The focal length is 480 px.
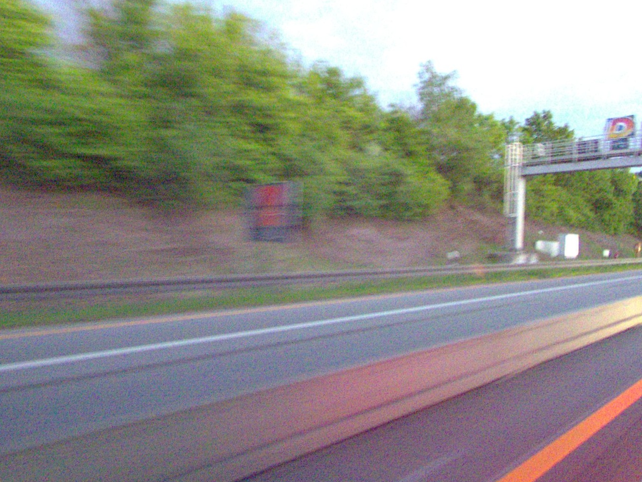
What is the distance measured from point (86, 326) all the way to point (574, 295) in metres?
13.9

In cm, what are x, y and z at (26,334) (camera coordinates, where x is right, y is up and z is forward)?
(-497, -153, 758)

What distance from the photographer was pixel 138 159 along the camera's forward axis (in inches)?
703

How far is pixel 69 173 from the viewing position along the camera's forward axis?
15788mm

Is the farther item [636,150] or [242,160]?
[636,150]

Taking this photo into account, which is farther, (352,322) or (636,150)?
(636,150)

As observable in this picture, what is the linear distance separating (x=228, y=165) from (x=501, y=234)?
950 inches

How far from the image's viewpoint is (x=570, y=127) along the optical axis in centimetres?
6679

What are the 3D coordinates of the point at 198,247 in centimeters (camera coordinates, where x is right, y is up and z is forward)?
(-454, -21, 1731)

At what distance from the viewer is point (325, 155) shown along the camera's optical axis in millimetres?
24911

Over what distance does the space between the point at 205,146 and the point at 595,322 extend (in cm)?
1564

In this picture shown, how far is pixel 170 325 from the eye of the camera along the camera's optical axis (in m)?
8.86

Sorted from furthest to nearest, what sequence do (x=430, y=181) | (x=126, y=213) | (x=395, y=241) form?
(x=430, y=181)
(x=395, y=241)
(x=126, y=213)

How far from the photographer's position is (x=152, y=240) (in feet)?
53.7

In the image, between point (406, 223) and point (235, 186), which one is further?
point (406, 223)

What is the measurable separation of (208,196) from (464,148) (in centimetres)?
2457

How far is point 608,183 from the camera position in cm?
6564

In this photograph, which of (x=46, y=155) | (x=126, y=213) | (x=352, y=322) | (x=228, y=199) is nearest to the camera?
(x=352, y=322)

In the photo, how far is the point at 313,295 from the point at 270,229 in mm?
3129

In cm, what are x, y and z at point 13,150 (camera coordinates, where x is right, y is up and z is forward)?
(-1020, 290, 1489)

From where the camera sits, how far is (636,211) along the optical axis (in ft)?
210

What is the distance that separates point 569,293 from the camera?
53.5 feet

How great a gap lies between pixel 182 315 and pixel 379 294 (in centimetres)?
724
